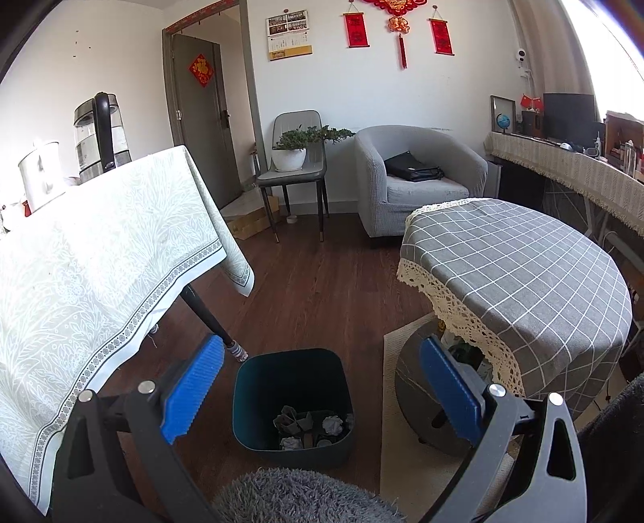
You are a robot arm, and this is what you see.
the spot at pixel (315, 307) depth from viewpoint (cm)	104.5
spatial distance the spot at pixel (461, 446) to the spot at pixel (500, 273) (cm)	42.3
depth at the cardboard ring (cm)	No cardboard ring visible.
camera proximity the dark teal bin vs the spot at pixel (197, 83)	dark teal bin
